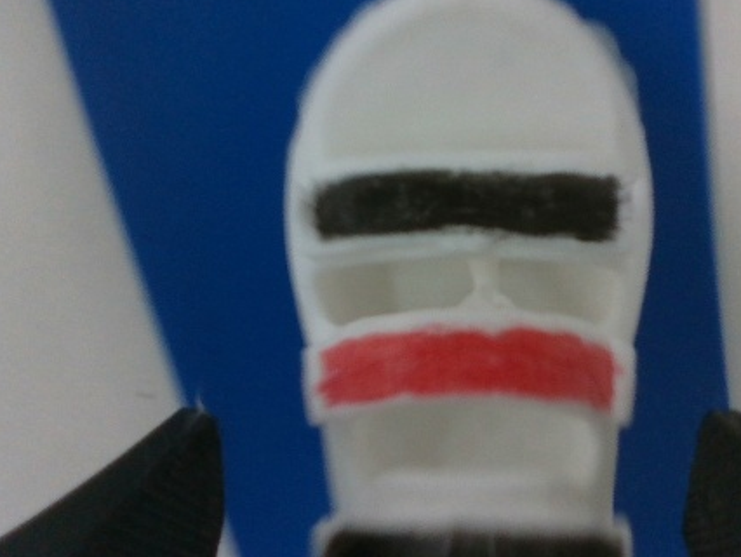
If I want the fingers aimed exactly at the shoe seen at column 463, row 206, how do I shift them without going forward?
0.1 centimeters right / 3.8 centimeters up
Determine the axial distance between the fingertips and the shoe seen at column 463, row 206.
0.8 centimeters
